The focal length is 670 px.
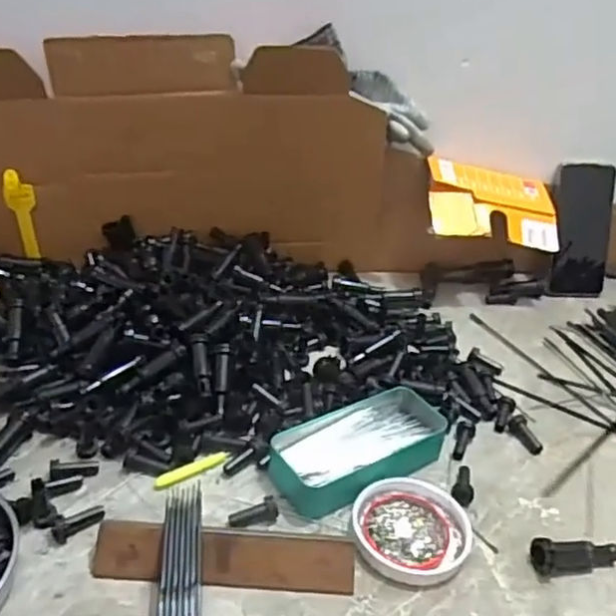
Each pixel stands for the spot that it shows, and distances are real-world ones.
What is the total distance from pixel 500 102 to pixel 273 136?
0.51m

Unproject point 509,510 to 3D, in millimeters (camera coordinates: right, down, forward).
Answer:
(167, 168, 553)

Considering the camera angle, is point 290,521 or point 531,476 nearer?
point 290,521

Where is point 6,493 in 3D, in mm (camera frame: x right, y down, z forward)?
(-234, 144, 513)

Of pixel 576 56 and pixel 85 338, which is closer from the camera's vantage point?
pixel 85 338

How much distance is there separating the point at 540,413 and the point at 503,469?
0.324 ft

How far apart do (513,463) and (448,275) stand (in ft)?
1.16

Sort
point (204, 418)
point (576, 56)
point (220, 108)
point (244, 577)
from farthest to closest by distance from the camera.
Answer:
point (576, 56) > point (220, 108) > point (204, 418) > point (244, 577)

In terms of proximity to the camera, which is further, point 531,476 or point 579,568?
point 531,476

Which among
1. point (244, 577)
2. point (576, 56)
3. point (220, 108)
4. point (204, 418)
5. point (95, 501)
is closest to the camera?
point (244, 577)

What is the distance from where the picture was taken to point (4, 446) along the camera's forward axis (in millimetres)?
548

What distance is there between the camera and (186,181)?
805mm

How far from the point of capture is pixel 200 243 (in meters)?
0.83

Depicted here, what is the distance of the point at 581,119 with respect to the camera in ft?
3.38

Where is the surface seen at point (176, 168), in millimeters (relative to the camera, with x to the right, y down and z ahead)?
(-157, -166, 795)

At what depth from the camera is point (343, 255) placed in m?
0.87

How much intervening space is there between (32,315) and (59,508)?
0.732 feet

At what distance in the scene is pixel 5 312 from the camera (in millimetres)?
673

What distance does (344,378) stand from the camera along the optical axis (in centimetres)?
64.9

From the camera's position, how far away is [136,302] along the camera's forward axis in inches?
27.20

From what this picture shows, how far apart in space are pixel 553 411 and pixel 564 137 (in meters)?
0.56

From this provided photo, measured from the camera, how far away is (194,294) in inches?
27.26

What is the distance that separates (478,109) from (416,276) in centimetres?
39.4
